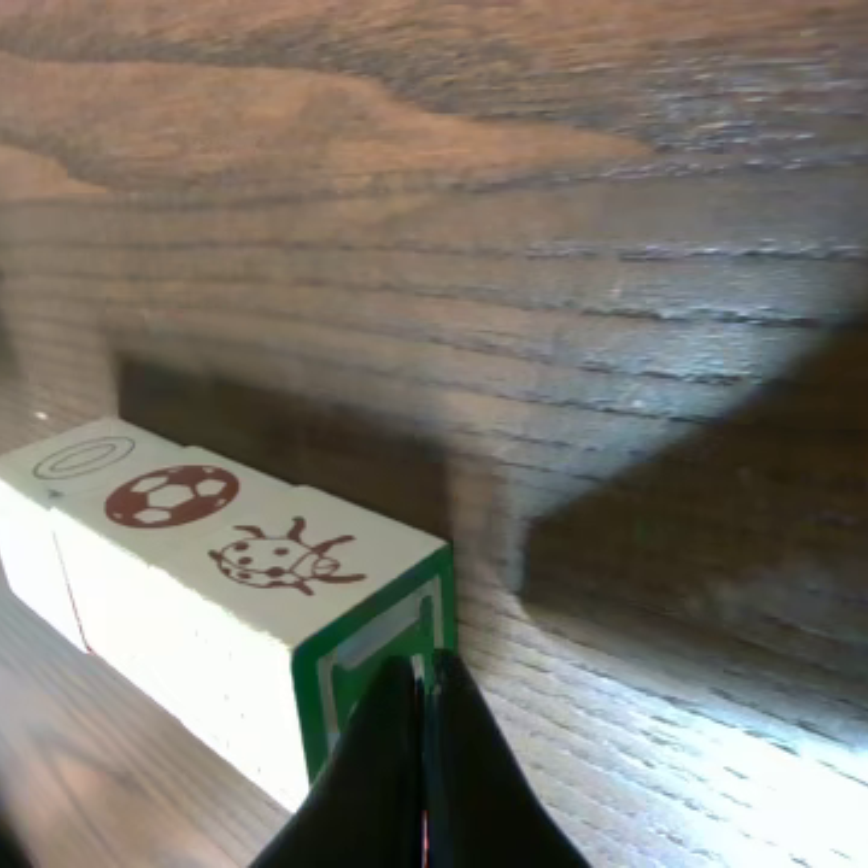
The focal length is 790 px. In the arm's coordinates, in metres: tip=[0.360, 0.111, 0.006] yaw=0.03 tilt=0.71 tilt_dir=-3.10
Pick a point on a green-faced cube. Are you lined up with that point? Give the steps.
Green-faced cube: at (247, 589)
Spot straight below the gripper: (497, 638)
Gap right in the picture ~ -0.024 m
Gap up in the picture ~ 0.010 m
Picture right, in the arm's axes = (cos(yaw), sin(yaw)) = (cos(0.03), sin(0.03)) = (1.000, 0.030)
Picture up, in the arm's axes = (-sin(yaw), cos(yaw)) = (-0.030, 1.000)
Move = gap right * picture right + gap up * picture up = -0.024 * (1.000, 0.030) + 0.010 * (-0.030, 1.000) = (-0.024, 0.009) m
Goal = tip + move = (0.360, 0.111) + (-0.024, 0.009) = (0.336, 0.120) m
Length of the move = sqrt((-0.024)**2 + 0.009**2) = 0.026 m
Lined up (within 0.02 m)? 0.026 >= 0.02, so no
